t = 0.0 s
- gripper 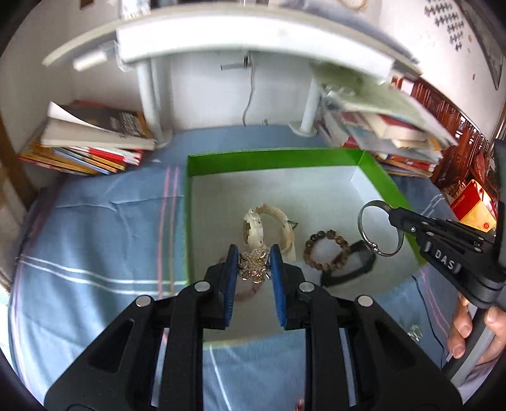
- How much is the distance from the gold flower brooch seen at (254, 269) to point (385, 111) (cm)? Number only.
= 25.4
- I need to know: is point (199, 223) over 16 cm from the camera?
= yes
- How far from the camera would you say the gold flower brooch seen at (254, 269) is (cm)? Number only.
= 11.8
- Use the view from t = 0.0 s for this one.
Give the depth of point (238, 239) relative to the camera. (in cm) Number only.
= 23.3
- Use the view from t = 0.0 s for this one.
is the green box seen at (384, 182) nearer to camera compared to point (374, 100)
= no
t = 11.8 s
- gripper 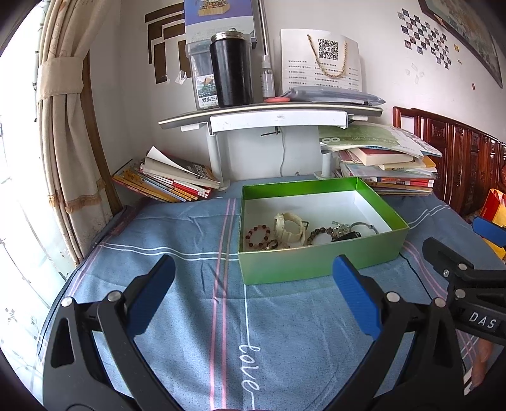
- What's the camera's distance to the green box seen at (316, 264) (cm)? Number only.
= 25.9
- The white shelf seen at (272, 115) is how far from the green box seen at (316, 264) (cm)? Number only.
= 24.7
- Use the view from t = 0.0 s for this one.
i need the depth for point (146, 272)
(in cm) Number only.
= 19.5
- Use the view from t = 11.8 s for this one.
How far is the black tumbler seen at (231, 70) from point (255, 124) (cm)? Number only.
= 12.2
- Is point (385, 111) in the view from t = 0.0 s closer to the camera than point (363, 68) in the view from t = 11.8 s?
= yes
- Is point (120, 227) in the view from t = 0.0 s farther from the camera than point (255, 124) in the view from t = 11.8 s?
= no
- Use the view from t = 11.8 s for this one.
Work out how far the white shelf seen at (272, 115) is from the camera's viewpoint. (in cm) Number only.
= 30.6
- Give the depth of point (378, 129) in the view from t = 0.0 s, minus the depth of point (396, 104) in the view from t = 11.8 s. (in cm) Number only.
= -29.1
